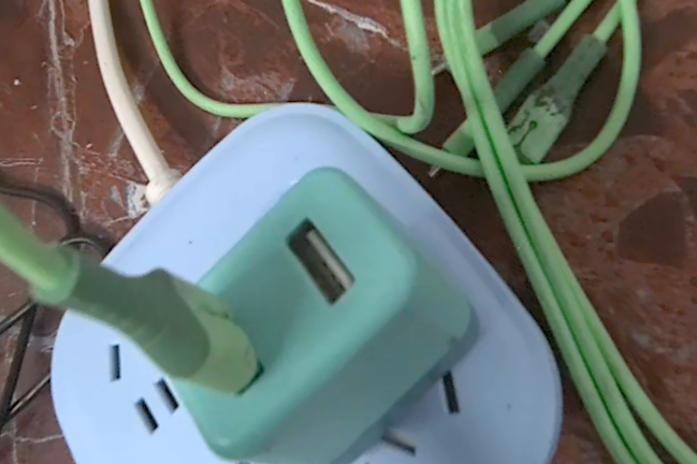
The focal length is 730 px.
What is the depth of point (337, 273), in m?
0.108
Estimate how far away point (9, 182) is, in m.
0.235
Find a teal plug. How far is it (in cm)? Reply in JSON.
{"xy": [358, 324], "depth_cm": 10.3}
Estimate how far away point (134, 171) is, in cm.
21.9
